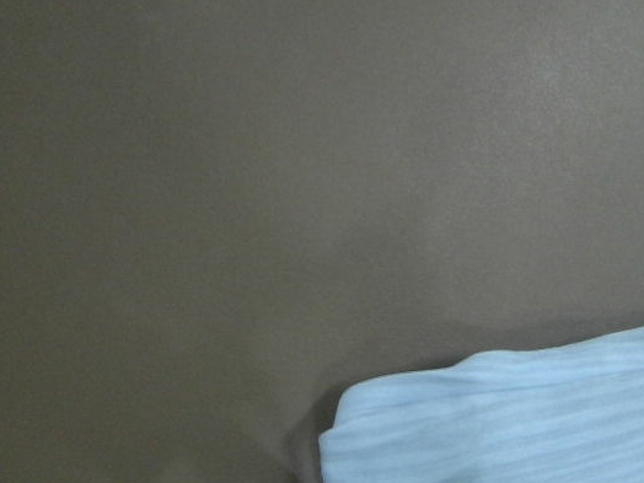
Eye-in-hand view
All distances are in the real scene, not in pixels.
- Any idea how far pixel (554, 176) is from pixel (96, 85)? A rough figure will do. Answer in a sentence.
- The distance is about 0.14 metres.
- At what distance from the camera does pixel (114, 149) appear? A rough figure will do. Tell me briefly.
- Looks like 0.14 metres.
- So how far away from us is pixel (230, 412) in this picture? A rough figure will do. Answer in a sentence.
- I'd estimate 0.15 metres.
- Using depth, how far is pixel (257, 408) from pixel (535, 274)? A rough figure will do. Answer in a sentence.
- I'd say 0.09 metres.
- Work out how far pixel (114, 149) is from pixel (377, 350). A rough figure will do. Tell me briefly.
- Just about 0.09 metres.
